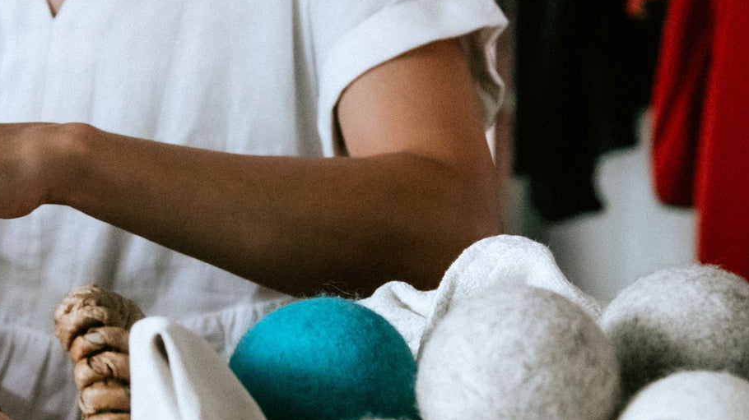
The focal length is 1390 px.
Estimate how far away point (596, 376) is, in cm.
47.8
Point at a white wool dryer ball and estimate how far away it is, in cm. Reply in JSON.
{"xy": [516, 372], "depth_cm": 46.6}
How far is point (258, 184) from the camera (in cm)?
90.0
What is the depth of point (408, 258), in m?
0.977
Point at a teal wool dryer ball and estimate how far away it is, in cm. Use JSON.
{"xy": [325, 369], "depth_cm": 51.5}
